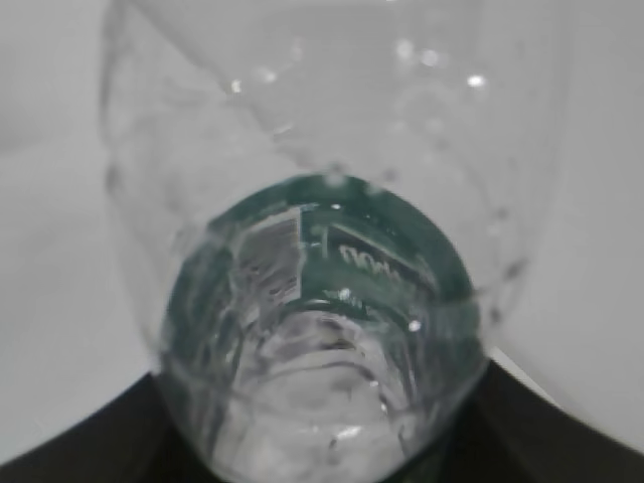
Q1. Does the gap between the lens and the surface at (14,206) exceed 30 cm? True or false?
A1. true

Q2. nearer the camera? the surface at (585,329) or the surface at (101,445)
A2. surface at (101,445)

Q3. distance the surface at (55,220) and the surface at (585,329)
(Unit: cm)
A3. 46.1

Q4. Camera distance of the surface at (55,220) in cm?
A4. 40.0

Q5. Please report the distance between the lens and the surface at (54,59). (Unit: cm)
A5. 46.5

